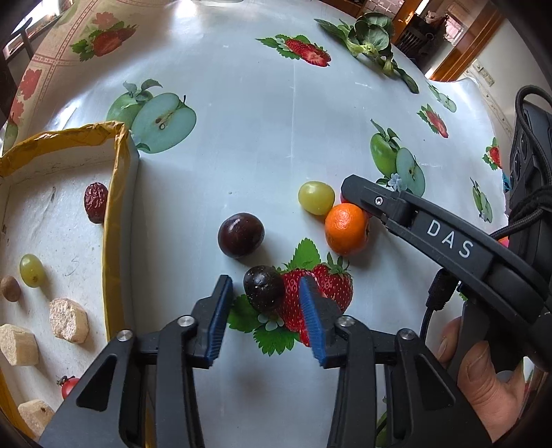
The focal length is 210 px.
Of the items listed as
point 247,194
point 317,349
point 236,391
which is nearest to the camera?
point 317,349

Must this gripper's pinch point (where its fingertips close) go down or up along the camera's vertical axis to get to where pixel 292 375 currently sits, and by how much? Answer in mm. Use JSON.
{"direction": "down", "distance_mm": 64}

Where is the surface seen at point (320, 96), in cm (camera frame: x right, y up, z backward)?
(5.5, 12.8, -17.7)

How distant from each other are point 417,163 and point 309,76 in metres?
0.162

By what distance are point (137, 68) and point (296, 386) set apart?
0.311 metres

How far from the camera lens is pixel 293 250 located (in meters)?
0.143

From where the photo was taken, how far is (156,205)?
0.433 feet

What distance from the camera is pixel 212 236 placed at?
0.442 ft

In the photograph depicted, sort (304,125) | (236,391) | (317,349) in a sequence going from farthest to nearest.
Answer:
(304,125), (236,391), (317,349)

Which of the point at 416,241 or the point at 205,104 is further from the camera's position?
the point at 205,104

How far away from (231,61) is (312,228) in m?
0.178

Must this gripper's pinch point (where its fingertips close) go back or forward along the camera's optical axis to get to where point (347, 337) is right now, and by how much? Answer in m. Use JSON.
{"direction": "back", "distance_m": 0.062}

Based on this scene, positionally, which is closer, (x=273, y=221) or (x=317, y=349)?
(x=317, y=349)

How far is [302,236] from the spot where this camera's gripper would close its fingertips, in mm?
42

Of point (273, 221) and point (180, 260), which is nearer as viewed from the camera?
point (180, 260)

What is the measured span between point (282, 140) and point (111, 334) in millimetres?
173

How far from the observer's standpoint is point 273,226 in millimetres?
145

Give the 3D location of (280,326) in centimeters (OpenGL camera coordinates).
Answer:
(1.0, -6.4, -12.6)

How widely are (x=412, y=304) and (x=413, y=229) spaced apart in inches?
4.01

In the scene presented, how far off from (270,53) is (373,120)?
0.134 m

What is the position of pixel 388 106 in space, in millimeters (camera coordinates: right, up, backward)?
(160, 155, -209)

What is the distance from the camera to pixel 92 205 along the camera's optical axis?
10.3 centimetres

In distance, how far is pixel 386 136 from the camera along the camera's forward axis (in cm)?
19.1

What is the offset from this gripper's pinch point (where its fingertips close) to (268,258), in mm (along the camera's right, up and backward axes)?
(2, 13, -8)

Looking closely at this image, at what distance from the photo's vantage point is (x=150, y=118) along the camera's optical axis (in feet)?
0.471

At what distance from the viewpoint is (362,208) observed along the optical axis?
13.0cm

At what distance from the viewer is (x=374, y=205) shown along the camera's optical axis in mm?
118
